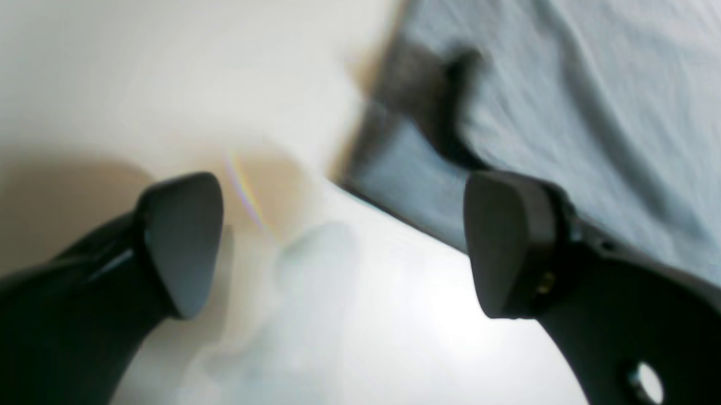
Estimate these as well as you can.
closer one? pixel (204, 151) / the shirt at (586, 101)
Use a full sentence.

In the comparison between pixel (204, 151) and the shirt at (586, 101), the closer to the camera is pixel (204, 151).

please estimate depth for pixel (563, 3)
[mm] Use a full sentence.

Seen from the camera, pixel (563, 3) lies at a depth of 247 millimetres.

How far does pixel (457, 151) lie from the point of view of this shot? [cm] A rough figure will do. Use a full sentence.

Looking through the camera, pixel (457, 151) is about 20 centimetres away.

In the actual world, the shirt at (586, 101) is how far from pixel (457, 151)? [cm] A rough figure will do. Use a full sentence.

From the shirt at (586, 101) to pixel (457, 151) it is 11 centimetres.

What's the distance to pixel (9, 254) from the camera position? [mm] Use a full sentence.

Measured from the camera, pixel (9, 254) is 125 millimetres away.

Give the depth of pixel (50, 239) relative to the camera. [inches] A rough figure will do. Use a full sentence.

In camera coordinates, pixel (50, 239) has a depth of 5 inches.

